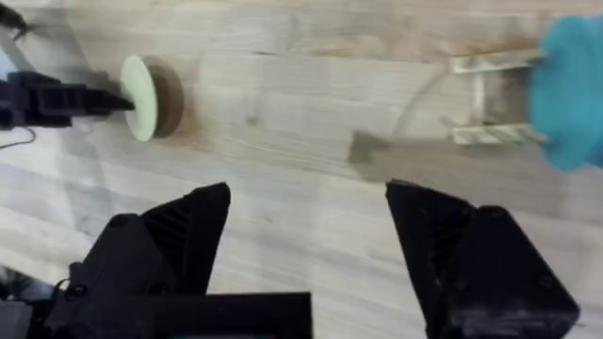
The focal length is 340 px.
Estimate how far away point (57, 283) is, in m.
0.652
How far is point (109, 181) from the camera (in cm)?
55.0
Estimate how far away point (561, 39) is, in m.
0.259
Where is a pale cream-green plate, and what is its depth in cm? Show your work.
Location: (138, 92)
Endpoints: (132, 55), (147, 140)
Apparent size = sqrt((147 - 132)^2 + (140 - 55)^2) = 86 px
Real size ≈ 11.5 cm
Depth = focal length * real size / apparent size = 340 * 11.5 / 86 = 45.5 cm
